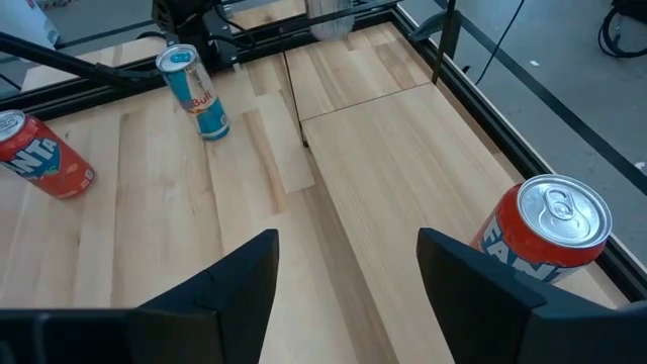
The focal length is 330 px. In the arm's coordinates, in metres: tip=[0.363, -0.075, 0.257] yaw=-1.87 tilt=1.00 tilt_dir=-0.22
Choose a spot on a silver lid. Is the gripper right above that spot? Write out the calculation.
Silver lid: pixel (562, 207)
Where the gripper would land: (362, 362)
Offset right in the image ≈ 0.136 m
Offset up in the image ≈ 0.064 m
Image right, in the arm's axes = (cos(yaw), sin(yaw)) = (cos(-1.87), sin(-1.87)) = (-0.295, -0.956)
Image up, in the arm's axes = (-sin(yaw), cos(yaw)) = (0.956, -0.295)
Move = offset right × image right + offset up × image up = 0.136 × (-0.295, -0.956) + 0.064 × (0.956, -0.295) = (0.021, -0.149) m
Target = tip + move = (0.363, -0.075) + (0.021, -0.149) = (0.384, -0.224) m
Length of the move = √(0.021² + (-0.149)²) = 0.150 m
Lined up (within 0.02 m)? 0.150 ≥ 0.02, so no
